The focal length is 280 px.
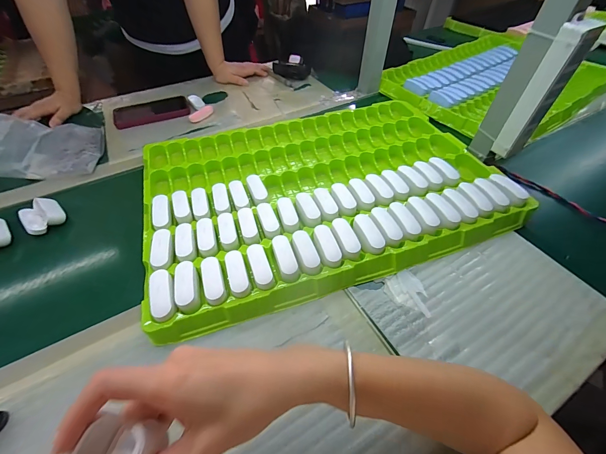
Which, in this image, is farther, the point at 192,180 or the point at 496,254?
the point at 192,180

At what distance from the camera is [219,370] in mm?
172

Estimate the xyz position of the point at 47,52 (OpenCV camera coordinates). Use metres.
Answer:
(-0.570, -0.388, 0.634)

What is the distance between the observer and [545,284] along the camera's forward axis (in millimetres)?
385

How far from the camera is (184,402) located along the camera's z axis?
160 mm

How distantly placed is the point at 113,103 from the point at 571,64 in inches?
36.55

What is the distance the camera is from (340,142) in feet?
1.914

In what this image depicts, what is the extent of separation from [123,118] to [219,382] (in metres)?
0.702

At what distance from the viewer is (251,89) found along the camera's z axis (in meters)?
0.770

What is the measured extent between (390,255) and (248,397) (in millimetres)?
273

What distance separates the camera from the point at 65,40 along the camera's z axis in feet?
2.146

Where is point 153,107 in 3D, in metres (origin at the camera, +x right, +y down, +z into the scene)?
(-0.362, -0.288, 0.687)

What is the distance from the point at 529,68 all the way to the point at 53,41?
0.935 meters

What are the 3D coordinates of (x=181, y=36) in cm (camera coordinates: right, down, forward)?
(-41.3, -64.7, 96.4)

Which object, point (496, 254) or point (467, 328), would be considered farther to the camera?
point (496, 254)

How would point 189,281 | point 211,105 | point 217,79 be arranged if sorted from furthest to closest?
point 217,79 > point 211,105 > point 189,281

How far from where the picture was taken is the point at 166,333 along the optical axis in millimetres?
324

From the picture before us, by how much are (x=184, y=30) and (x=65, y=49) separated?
41.0 centimetres

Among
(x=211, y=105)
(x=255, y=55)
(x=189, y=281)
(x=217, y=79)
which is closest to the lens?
(x=189, y=281)

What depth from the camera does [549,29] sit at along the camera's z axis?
0.389 metres

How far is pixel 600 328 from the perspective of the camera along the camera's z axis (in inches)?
13.58

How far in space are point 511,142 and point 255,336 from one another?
0.516 metres

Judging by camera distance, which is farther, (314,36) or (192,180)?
(314,36)
